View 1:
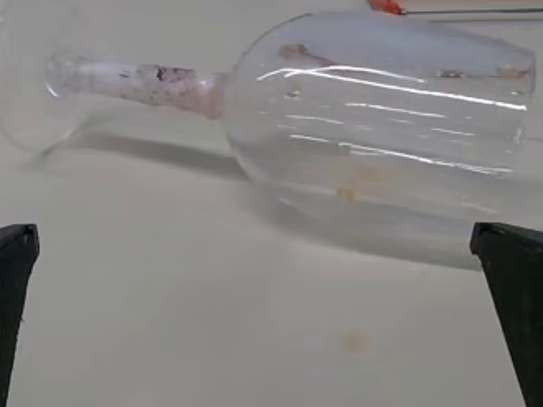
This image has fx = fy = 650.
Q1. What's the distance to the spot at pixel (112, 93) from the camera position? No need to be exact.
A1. 25 centimetres

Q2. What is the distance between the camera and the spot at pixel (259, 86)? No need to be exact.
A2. 22 centimetres

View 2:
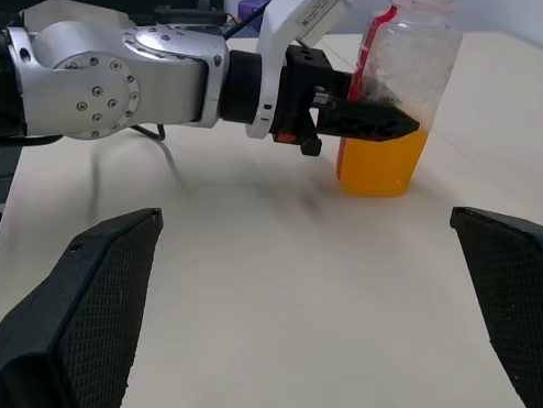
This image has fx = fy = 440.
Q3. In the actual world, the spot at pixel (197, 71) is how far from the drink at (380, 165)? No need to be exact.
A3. 15 centimetres

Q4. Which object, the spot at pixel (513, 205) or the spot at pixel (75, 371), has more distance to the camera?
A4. the spot at pixel (513, 205)

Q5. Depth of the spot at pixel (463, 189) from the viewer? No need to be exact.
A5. 36 centimetres

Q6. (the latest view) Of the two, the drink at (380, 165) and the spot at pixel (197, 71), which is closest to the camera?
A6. the spot at pixel (197, 71)

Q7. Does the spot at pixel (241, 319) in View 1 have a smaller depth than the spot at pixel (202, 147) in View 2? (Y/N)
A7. Y

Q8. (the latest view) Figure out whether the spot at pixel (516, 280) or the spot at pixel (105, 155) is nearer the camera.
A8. the spot at pixel (516, 280)

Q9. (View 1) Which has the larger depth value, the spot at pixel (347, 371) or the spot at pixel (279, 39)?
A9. the spot at pixel (279, 39)

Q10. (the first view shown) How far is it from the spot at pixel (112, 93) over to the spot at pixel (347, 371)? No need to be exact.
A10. 14 centimetres

